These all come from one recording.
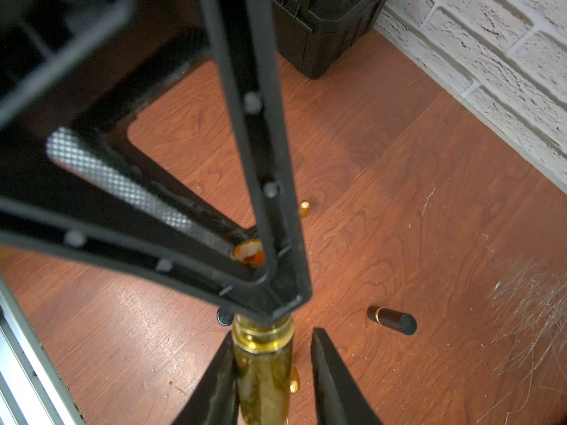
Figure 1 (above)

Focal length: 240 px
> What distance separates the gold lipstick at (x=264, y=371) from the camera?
7.5 centimeters
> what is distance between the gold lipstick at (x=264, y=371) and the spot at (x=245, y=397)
1.2 centimeters
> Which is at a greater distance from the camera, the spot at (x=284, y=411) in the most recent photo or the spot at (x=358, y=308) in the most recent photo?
The spot at (x=358, y=308) in the most recent photo
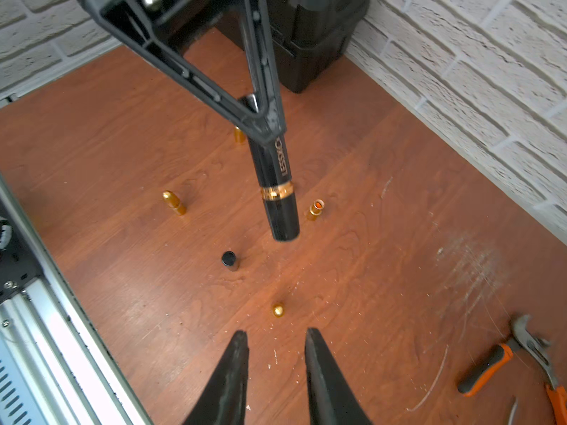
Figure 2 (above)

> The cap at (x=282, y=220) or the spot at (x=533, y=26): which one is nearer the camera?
The cap at (x=282, y=220)
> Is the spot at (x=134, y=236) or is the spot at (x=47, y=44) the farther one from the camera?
The spot at (x=47, y=44)
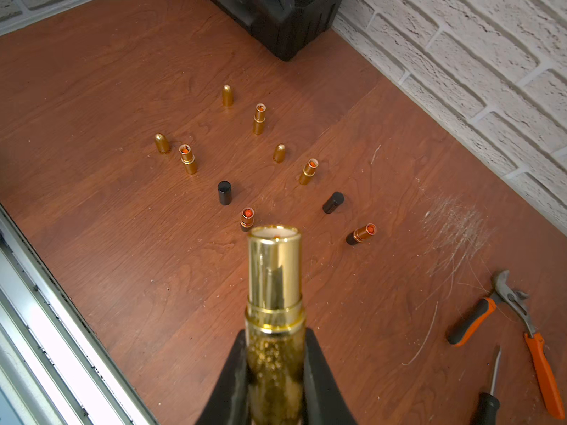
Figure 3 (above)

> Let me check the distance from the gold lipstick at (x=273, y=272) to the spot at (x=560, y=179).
68.9 centimeters
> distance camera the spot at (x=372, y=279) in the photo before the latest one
41.7 centimeters
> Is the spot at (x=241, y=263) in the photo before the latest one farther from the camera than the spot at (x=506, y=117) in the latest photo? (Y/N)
N
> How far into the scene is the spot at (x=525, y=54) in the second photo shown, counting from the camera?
38.2 centimeters
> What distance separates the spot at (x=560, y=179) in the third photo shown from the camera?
47.8 centimeters
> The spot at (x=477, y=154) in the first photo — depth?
40.1 centimeters
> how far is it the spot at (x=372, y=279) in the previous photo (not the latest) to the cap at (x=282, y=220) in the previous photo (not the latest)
32.6 centimeters
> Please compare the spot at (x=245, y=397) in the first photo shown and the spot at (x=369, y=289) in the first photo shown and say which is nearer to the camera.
The spot at (x=245, y=397) in the first photo shown
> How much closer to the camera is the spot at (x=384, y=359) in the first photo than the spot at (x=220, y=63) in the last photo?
16.0 centimeters
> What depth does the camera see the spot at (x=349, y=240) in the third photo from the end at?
35.4 centimeters
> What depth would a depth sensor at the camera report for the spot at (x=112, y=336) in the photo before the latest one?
35.3 centimeters
